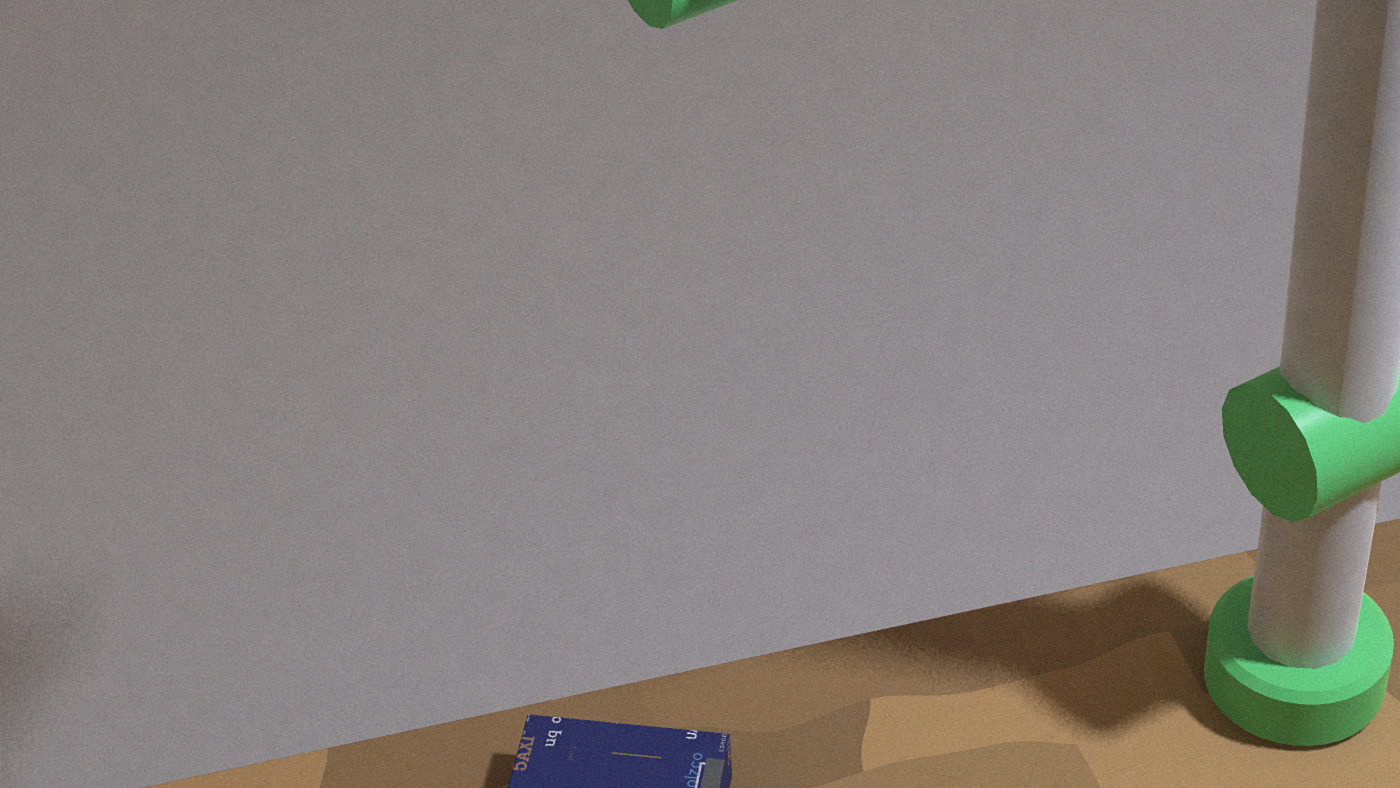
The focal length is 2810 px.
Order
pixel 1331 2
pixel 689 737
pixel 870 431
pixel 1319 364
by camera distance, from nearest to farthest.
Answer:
pixel 1331 2
pixel 1319 364
pixel 689 737
pixel 870 431

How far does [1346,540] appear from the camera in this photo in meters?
1.140

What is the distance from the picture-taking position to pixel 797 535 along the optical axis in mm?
2453

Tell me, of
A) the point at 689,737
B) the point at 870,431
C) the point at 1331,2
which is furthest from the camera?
the point at 870,431

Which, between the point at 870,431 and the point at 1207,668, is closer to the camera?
the point at 1207,668

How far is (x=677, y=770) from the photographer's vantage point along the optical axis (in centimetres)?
117.5

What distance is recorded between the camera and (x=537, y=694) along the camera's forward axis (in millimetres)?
2334

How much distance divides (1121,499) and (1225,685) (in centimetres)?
127.2

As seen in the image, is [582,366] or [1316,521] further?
[582,366]

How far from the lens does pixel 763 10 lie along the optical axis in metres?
3.027

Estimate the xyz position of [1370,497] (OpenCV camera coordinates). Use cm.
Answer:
(27.0, 4.2, 113.0)

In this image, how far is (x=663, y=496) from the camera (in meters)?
2.496

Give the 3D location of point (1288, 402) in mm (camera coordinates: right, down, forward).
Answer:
(229, 3, 1091)

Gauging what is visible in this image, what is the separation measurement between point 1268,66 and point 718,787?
1.907 meters

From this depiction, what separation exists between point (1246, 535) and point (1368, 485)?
1.335m

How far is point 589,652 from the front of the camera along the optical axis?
236.5 cm

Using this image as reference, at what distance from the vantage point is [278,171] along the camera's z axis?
9.387 feet

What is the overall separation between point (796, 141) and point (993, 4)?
0.313m

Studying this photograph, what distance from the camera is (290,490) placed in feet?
8.278

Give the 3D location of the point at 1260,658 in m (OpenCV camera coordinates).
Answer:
(0.239, 0.113, 1.197)

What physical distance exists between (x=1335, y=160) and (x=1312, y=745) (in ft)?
0.986

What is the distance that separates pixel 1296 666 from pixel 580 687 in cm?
120.5

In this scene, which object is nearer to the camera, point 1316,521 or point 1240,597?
point 1316,521
